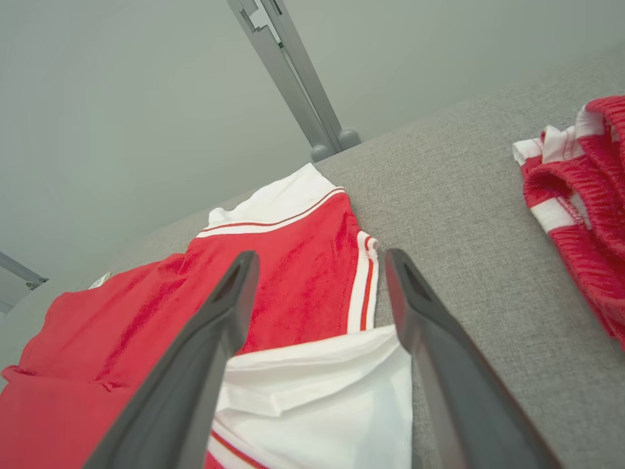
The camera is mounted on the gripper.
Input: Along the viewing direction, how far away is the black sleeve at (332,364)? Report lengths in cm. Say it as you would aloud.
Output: No black sleeve in view.
